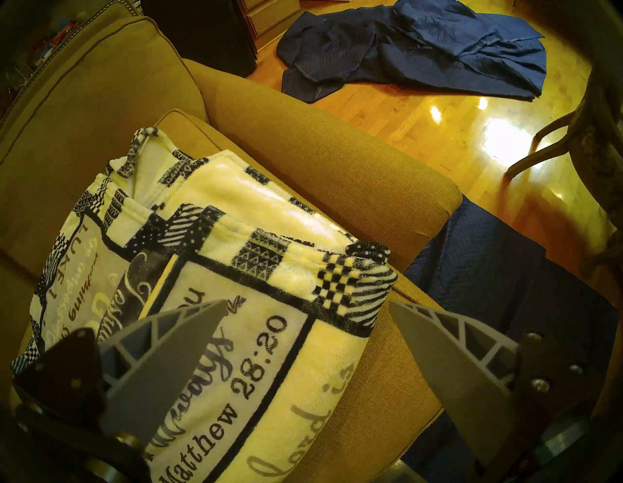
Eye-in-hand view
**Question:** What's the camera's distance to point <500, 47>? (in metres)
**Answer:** Point <500, 47> sits about 1.137 metres away.

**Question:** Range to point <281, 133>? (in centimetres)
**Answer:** Close to 44.5 centimetres.

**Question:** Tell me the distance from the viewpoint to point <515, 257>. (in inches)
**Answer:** 32.4 inches or so.

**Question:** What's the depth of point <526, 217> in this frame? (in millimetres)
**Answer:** About 882 millimetres from the camera.

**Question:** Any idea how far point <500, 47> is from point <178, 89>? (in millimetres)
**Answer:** Somewhere around 1912 millimetres.

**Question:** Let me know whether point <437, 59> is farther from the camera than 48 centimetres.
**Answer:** yes

